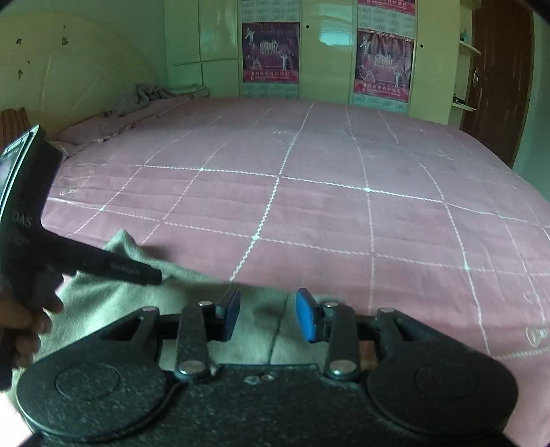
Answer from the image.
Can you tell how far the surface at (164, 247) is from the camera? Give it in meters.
0.310 m

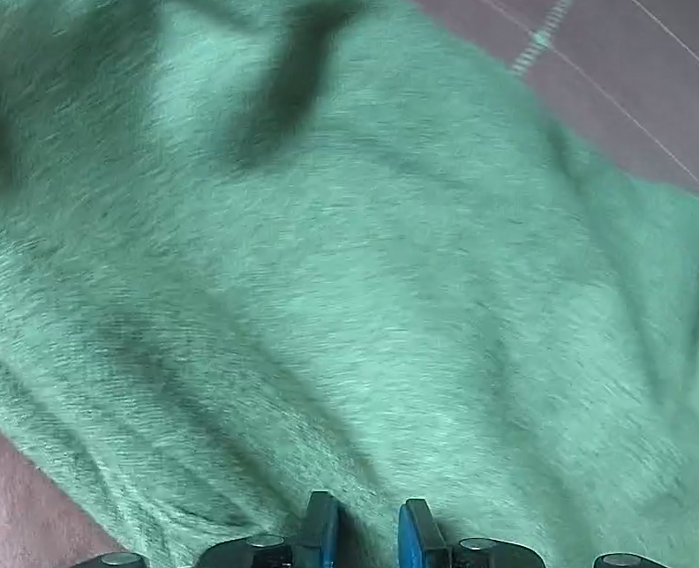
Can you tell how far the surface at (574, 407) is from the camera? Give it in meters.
0.190 m

